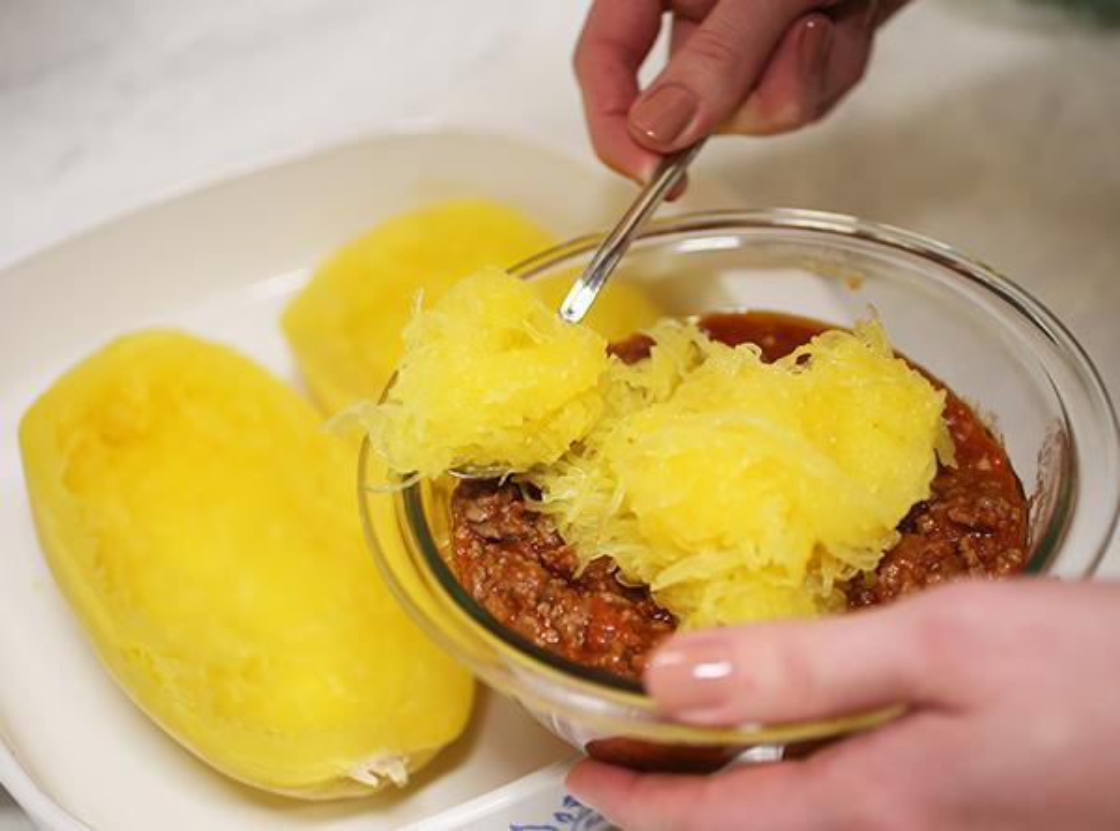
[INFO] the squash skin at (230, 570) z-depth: 24 inches.
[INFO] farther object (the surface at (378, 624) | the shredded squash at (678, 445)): The surface at (378, 624).
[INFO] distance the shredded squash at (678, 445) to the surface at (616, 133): 7 inches.
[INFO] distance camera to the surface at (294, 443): 25 inches.
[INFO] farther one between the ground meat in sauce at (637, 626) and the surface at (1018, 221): The surface at (1018, 221).
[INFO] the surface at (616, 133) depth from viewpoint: 25 inches.
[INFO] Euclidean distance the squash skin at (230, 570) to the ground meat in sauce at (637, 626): 6 inches.
